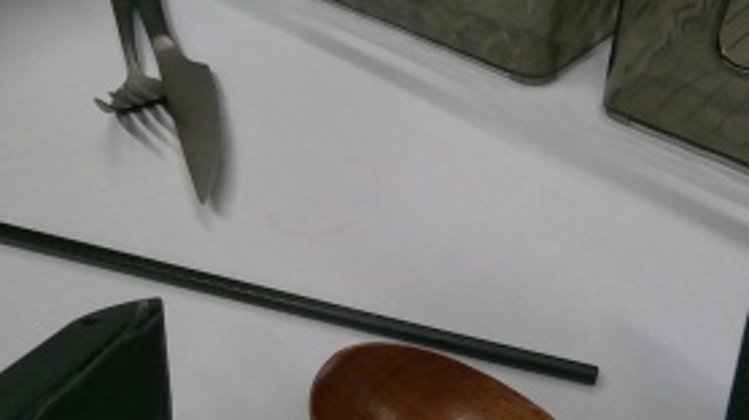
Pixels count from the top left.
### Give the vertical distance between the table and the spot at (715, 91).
Its height is 0.8 inches.

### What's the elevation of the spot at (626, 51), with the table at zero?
It's 0.9 inches up.

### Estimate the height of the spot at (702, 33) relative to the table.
It's 1.4 inches up.

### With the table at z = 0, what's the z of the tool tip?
I'd estimate 1.4 inches.

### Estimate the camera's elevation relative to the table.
It's 5.0 inches up.

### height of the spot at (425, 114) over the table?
Its height is 0.0 inches.

